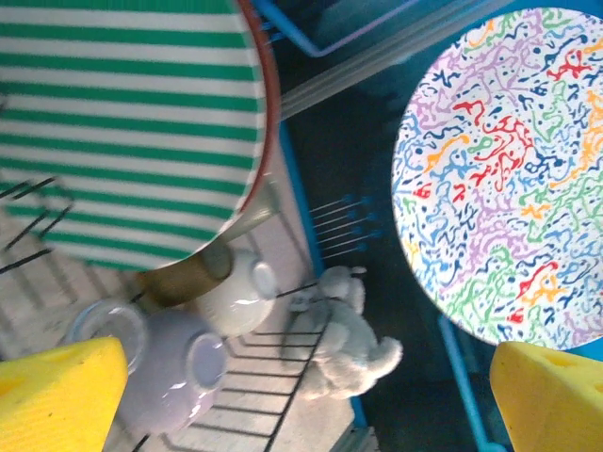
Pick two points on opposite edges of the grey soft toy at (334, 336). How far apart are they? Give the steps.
True span ≈ 19.0 cm
Endpoints: (312, 289), (362, 393)
Span in the image = √((362 - 312)² + (393 - 289)²) = 115 px
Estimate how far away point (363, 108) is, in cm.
78.0
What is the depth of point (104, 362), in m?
0.085
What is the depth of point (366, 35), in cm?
70.1
